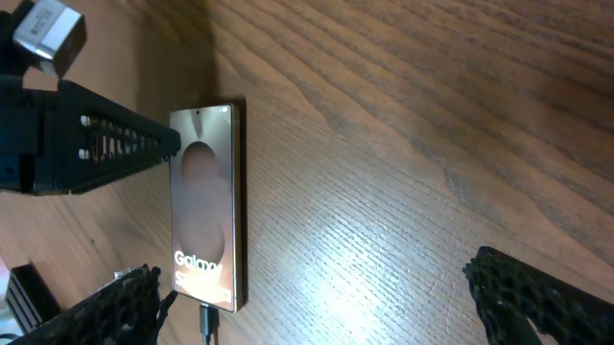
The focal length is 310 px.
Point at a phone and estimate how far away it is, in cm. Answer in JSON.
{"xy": [205, 164], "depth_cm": 24.3}
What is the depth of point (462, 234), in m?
0.166
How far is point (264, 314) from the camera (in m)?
0.233
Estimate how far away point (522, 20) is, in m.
0.149
